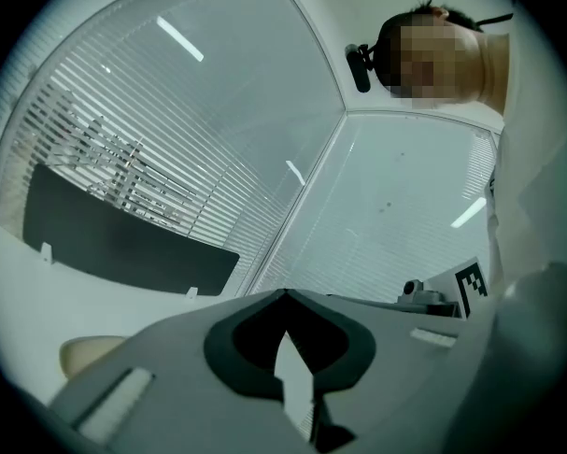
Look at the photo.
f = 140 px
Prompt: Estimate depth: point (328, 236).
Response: about 67.0cm

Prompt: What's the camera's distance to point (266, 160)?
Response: about 58.7cm

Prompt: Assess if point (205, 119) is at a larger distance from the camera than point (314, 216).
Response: no

